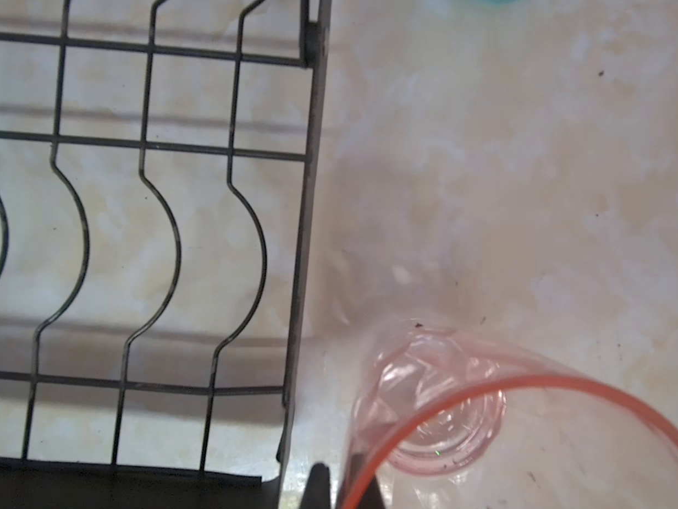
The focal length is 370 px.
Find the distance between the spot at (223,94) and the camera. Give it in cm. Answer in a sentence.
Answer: The range from the camera to the spot at (223,94) is 17.1 cm.
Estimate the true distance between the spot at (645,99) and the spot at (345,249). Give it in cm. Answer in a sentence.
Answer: Measured point to point, the spot at (645,99) and the spot at (345,249) are 15.8 cm apart.
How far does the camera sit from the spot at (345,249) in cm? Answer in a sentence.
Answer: Seen from the camera, the spot at (345,249) lies at a depth of 17.3 cm.
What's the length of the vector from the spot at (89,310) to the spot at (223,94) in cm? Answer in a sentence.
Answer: The actual distance between the spot at (89,310) and the spot at (223,94) is close to 10.9 cm.
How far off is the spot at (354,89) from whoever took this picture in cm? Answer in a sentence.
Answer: The camera's distance to the spot at (354,89) comes out to 17.7 cm.
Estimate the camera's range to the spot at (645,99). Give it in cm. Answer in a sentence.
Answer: Measured from the camera, the spot at (645,99) is 17.9 cm away.
